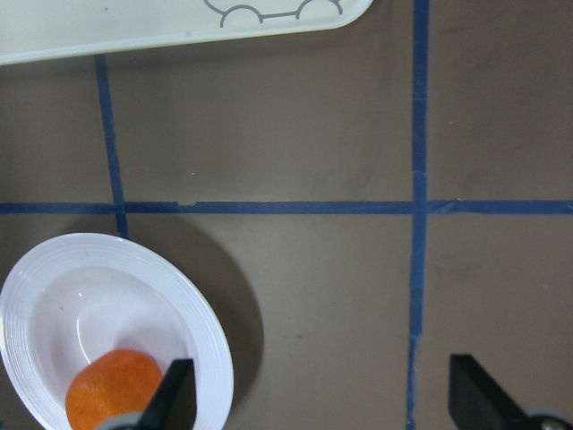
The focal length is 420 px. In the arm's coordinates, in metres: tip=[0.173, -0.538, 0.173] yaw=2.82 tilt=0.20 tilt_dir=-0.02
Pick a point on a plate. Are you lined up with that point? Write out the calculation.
Plate: pixel (54, 279)
Spot straight below the gripper: (345, 252)
Gap right in the picture ≈ -0.243 m
Gap up in the picture ≈ -0.024 m
Picture right, in the arm's axes = (cos(yaw), sin(yaw)) = (cos(2.82), sin(2.82)) = (-0.949, 0.316)
Picture up, in the arm's axes = (-sin(yaw), cos(yaw)) = (-0.316, -0.949)
Move = gap right * picture right + gap up * picture up = -0.243 * (-0.949, 0.316) + (-0.024) * (-0.316, -0.949) = (0.238, -0.054) m
New position = tip + move = (0.173, -0.538) + (0.238, -0.054) = (0.411, -0.592) m
Length of the move = sqrt(0.238^2 + (-0.054)^2) = 0.244 m
Lined up (within 0.02 m)? 0.244 >= 0.02, so no
